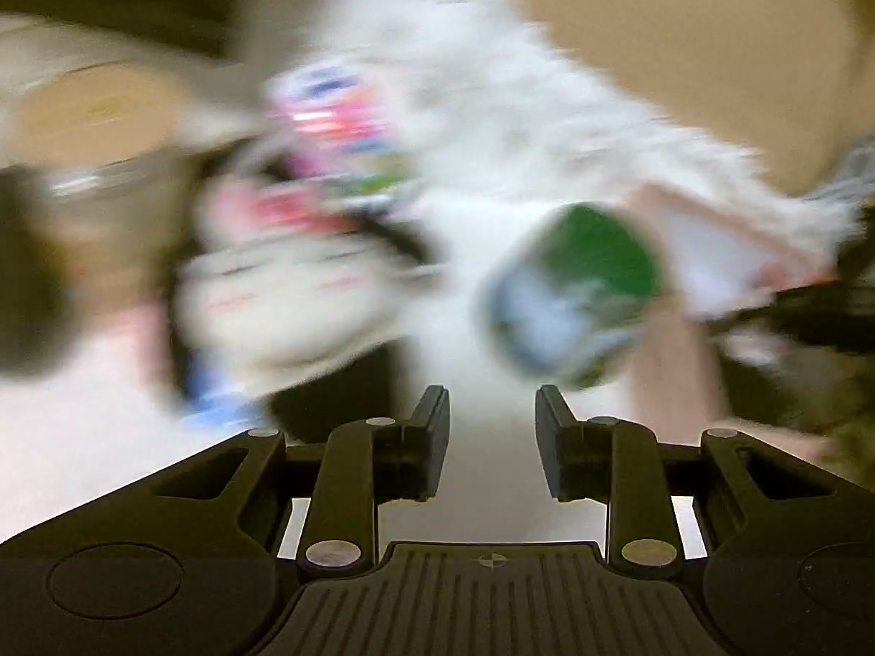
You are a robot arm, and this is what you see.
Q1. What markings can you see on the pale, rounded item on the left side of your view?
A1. It has dark lines like closed eyes and pink marks like blushing cheeks.

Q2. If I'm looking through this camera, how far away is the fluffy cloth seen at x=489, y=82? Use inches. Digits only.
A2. 13.2

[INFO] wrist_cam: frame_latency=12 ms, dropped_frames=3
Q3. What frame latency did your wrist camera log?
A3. The logged frame latency is 12 ms.

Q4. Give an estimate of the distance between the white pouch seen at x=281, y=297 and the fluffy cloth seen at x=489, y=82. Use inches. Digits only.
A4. 8.3

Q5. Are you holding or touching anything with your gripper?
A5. No, the jaws look empty.

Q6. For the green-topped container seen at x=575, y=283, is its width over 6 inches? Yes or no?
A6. no

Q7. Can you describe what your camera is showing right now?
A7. A blurry view past two dark gripper jaws shows a cluttered white surface with a pale item with a face-like design, a green, white and blue object, a container with a tan lid, and a fluffy white material behind them.

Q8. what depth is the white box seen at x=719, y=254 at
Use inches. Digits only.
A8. 15.7

